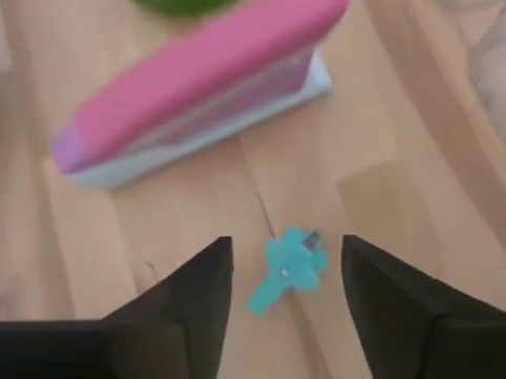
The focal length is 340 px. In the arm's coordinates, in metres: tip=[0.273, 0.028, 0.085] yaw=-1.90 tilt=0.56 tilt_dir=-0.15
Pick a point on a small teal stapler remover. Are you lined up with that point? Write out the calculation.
Small teal stapler remover: pixel (286, 270)
Going straight down, the gripper lands at: (293, 254)
Gap right in the image ≈ -0.004 m
Gap up in the image ≈ -0.009 m
Image right, in the arm's axes = (cos(yaw), sin(yaw)) = (cos(-1.90), sin(-1.90)) = (-0.323, -0.946)
Image up, in the arm's axes = (-sin(yaw), cos(yaw)) = (0.946, -0.323)
Move = gap right * image right + gap up * image up = -0.004 * (-0.323, -0.946) + (-0.009) * (0.946, -0.323) = (-0.007, 0.007) m
Goal = tip + move = (0.273, 0.028) + (-0.007, 0.007) = (0.266, 0.035) m
Distance to move = sqrt((-0.007)^2 + 0.007^2) = 0.010 m
Lined up (within 0.02 m)? 0.010 < 0.02, so yes
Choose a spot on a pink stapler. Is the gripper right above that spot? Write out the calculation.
Pink stapler: pixel (195, 86)
Going straight down, the gripper lands at: (293, 254)
Gap right in the image ≈ -0.045 m
Gap up in the image ≈ 0.078 m
Image right, in the arm's axes = (cos(yaw), sin(yaw)) = (cos(-1.90), sin(-1.90)) = (-0.323, -0.946)
Image up, in the arm's axes = (-sin(yaw), cos(yaw)) = (0.946, -0.323)
Move = gap right * image right + gap up * image up = -0.045 * (-0.323, -0.946) + 0.078 * (0.946, -0.323) = (0.088, 0.017) m
Goal = tip + move = (0.273, 0.028) + (0.088, 0.017) = (0.361, 0.045) m
Distance to move = sqrt(0.088^2 + 0.017^2) = 0.090 m
Lined up (within 0.02 m)? 0.090 >= 0.02, so no
